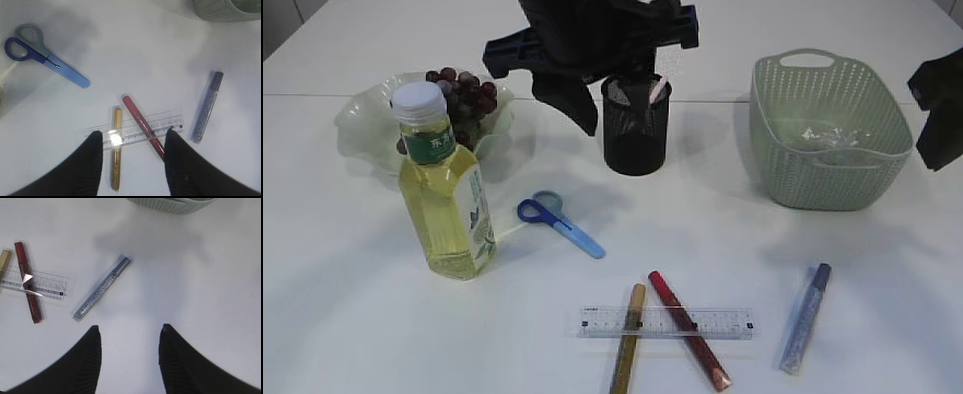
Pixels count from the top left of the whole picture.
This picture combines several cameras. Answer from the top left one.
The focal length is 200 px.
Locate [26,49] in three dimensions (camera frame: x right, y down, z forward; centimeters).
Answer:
(-14.3, -5.9, 28.0)

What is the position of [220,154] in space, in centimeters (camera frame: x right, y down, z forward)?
(16.6, 11.6, 37.3)

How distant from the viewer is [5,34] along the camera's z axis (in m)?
0.28

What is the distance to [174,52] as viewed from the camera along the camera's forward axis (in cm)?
33.6

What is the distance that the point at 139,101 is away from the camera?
328mm

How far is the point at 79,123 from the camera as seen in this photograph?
0.31 meters

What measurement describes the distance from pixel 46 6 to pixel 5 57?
0.09m

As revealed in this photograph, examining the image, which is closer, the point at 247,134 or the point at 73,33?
the point at 73,33

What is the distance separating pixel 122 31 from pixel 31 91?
0.16 m

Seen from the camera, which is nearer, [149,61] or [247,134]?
[149,61]

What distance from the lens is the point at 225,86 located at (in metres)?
0.36

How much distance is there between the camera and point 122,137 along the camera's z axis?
320 millimetres

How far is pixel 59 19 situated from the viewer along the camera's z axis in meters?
0.29

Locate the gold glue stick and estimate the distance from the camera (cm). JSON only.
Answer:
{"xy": [116, 153], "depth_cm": 31.6}

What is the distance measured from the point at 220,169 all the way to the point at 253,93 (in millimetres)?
153

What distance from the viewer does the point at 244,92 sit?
0.37 m

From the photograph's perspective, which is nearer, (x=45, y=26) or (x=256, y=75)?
(x=45, y=26)

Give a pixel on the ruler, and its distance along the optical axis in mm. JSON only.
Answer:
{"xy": [134, 130], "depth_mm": 328}

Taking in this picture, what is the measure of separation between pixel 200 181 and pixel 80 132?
0.862ft
